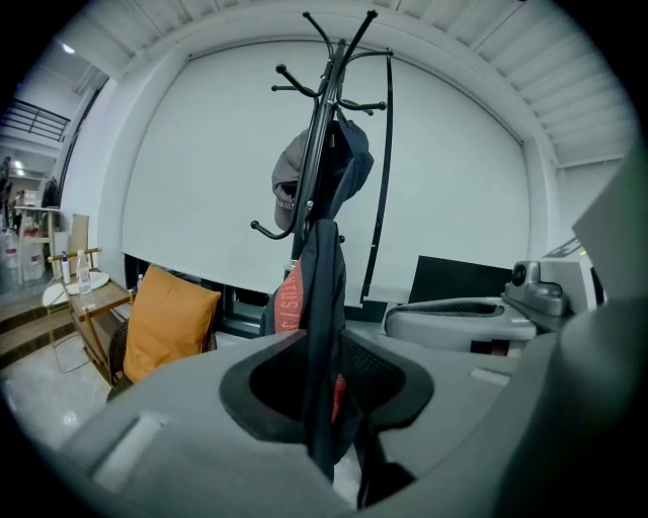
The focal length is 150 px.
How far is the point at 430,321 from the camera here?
82 mm

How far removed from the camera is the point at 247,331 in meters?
0.823

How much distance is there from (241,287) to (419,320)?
0.757m

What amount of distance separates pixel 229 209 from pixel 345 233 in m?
0.559

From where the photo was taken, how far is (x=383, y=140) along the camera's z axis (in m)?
0.644

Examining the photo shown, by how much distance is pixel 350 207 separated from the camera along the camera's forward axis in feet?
2.201

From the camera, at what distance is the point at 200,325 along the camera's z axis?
424mm

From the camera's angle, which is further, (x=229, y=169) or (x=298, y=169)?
(x=229, y=169)

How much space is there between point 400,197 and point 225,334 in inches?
49.65

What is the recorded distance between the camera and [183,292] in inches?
17.68

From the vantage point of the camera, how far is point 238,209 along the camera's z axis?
25.26 inches

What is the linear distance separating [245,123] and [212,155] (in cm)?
24.2

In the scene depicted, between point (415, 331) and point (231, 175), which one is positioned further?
point (231, 175)

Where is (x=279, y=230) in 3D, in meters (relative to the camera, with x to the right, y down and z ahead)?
(-0.195, -0.118, 0.659)

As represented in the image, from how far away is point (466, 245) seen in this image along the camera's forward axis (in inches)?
28.33

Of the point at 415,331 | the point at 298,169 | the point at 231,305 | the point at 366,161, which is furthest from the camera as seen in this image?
the point at 231,305

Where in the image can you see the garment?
[322, 294]

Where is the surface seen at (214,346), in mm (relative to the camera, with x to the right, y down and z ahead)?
(-424, 348, 465)
